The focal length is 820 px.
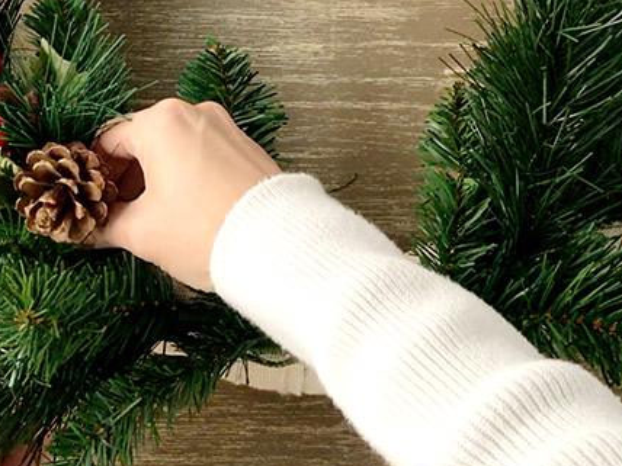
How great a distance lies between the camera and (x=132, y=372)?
0.52m

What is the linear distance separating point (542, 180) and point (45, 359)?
32cm

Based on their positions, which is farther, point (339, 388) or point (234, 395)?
point (234, 395)

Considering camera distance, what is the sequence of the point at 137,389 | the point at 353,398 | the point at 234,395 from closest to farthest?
1. the point at 353,398
2. the point at 137,389
3. the point at 234,395

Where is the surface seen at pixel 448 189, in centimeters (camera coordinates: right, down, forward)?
(9, -3, 52)

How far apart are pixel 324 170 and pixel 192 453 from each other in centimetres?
29

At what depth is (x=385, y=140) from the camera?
0.77 m

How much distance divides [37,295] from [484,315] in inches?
9.5

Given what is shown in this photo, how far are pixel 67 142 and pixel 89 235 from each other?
6cm

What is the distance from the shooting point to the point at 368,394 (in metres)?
0.42

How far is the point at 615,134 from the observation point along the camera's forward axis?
544 mm

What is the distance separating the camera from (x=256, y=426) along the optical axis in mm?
753

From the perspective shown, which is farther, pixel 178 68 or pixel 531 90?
pixel 178 68

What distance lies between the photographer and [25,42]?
2.17ft

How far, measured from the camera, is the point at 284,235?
45cm

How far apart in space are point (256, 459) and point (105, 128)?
1.20 feet

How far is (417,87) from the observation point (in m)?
0.78

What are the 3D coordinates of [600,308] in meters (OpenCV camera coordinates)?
(0.17, 0.04, 0.49)

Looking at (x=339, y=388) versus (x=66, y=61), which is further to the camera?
(x=66, y=61)

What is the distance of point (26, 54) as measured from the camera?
644 millimetres

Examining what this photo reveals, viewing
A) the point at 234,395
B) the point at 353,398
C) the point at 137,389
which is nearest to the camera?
the point at 353,398

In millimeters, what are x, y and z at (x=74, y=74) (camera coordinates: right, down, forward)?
(-153, -103, 519)

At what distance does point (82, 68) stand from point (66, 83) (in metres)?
0.03
